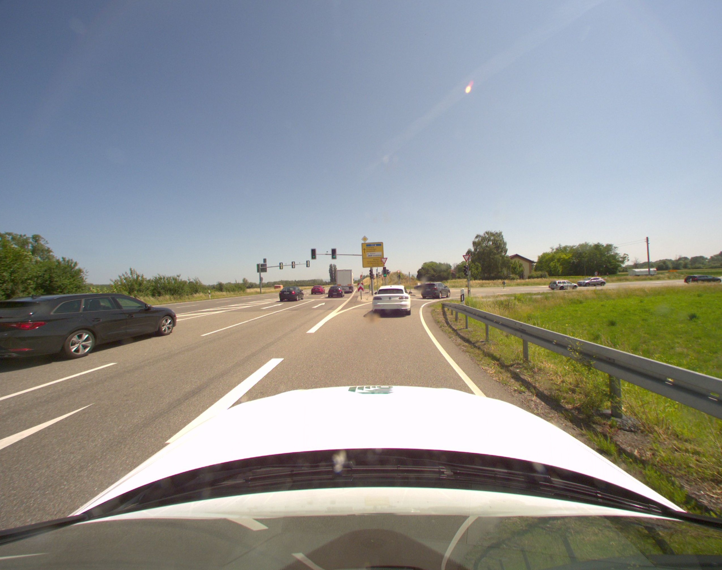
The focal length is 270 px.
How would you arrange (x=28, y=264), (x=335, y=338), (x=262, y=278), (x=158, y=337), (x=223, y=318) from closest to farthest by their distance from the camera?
(x=335, y=338)
(x=158, y=337)
(x=223, y=318)
(x=28, y=264)
(x=262, y=278)

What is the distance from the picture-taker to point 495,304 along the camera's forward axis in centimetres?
2174

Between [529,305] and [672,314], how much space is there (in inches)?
349

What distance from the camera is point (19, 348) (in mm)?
5186

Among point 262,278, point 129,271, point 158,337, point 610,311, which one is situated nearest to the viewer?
point 158,337

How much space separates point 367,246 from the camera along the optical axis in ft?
110

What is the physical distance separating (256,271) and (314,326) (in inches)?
1979

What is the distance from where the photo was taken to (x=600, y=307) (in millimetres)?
24417

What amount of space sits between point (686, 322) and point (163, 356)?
26.8 m

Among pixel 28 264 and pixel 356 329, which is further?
pixel 28 264

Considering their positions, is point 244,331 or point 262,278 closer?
point 244,331

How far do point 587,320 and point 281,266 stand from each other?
163 feet

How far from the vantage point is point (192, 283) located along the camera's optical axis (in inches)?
1518

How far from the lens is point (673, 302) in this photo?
82.9 ft

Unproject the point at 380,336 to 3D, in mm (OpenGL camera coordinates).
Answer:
(558, -1475, -7940)

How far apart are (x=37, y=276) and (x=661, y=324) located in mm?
40056

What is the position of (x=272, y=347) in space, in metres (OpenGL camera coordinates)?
(-2.21, -1.54, -6.85)

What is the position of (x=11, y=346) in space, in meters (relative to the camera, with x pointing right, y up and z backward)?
(-6.42, -1.11, -5.17)

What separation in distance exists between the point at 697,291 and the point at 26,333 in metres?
55.1

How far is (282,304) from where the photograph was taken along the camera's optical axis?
23.2 m

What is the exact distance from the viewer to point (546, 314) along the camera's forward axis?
21875 millimetres

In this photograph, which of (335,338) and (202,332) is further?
(202,332)

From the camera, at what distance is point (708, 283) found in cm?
3453
